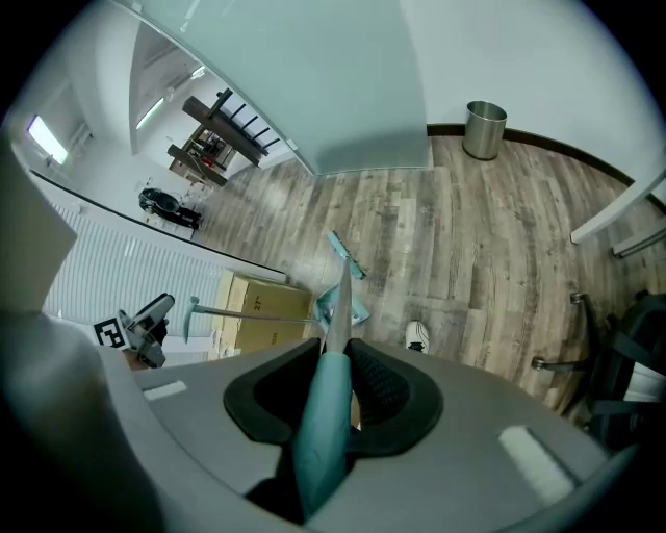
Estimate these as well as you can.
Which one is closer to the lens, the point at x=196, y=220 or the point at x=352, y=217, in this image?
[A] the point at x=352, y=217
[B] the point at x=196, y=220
A
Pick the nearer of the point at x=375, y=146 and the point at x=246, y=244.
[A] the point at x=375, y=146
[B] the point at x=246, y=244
A
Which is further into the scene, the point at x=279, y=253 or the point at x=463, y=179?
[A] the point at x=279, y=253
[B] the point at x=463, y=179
A
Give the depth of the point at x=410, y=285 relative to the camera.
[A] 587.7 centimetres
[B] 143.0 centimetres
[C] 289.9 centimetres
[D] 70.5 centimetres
D
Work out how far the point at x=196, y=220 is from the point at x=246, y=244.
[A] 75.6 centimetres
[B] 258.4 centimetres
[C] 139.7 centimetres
B
